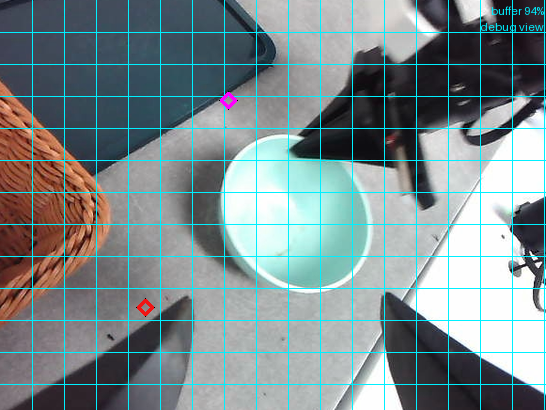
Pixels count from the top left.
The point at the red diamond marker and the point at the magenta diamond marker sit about 205 millimeters from each other.
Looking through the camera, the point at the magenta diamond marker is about 405 millimeters away.
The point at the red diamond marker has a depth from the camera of 299 millimeters.
